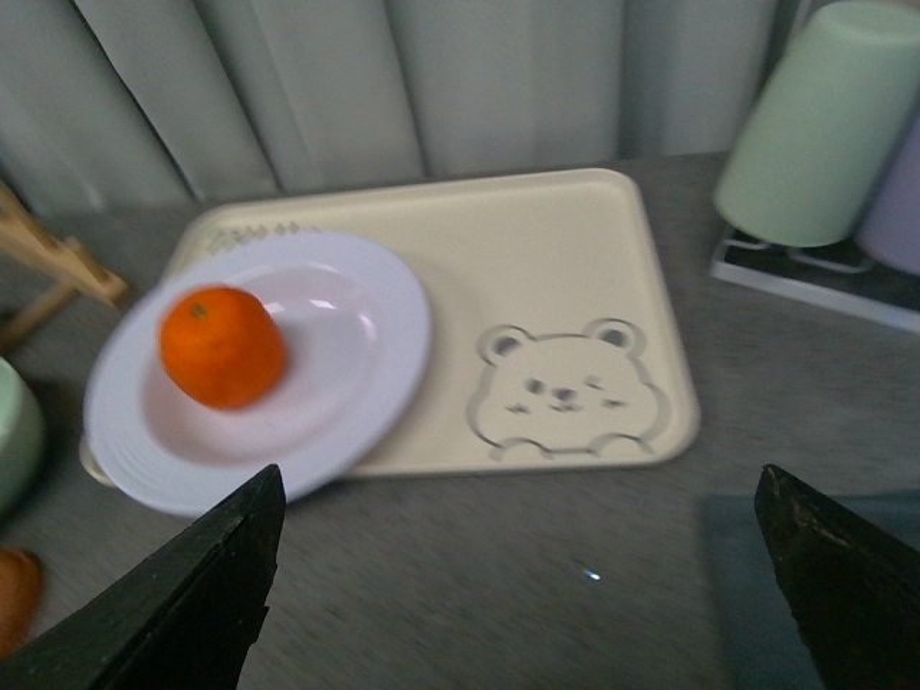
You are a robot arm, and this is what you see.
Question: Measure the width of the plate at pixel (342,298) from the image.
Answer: ~22.1cm.

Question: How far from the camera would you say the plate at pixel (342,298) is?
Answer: ~42.8cm.

